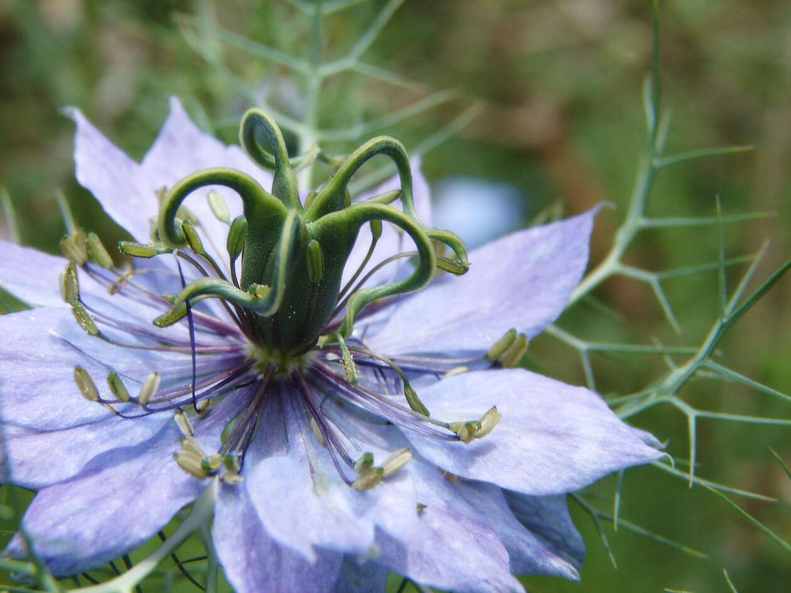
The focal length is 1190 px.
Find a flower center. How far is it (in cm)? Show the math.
Location: (273, 309)
Edge pixels: (61, 287), (520, 347)
Span in pixels = √((520 - 61)² + (347 - 287)²) = 463 px
True span ≈ 2.9 cm
Depth = focal length × true span / span in pixels = 1190 × 2.9 / 463 = 7.5 cm
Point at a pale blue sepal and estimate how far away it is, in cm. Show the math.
Location: (529, 432)
Edge pixels: (406, 430), (662, 454)
Span in pixels = √((662 - 406)² + (454 - 430)²) = 257 px
True span ≈ 1.6 cm
Depth = focal length × true span / span in pixels = 1190 × 1.6 / 257 = 7.4 cm
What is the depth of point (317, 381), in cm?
7.9
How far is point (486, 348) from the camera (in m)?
0.081
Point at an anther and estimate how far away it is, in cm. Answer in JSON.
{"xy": [142, 249], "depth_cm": 7.4}
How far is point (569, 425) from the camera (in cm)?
7.2
